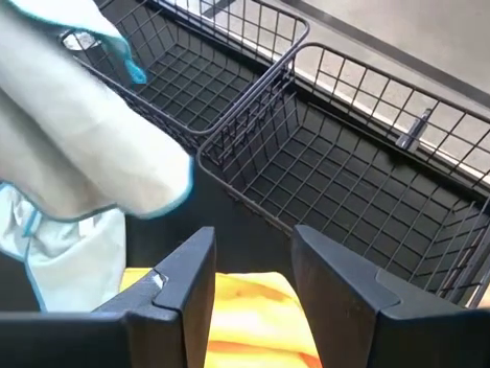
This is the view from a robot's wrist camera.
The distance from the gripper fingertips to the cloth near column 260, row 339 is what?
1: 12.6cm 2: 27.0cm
2
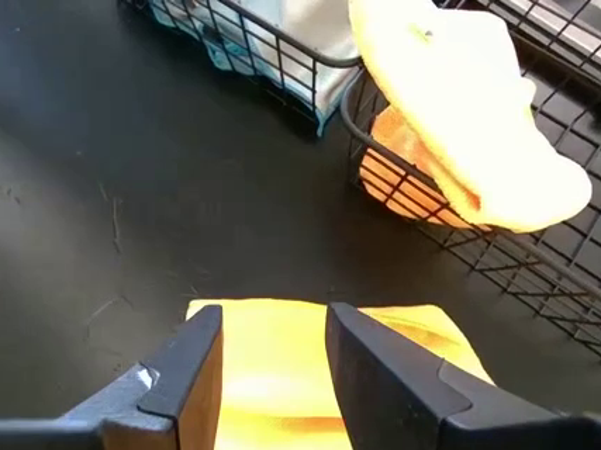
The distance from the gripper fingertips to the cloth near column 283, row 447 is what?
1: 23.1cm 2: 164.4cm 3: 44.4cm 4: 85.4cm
1
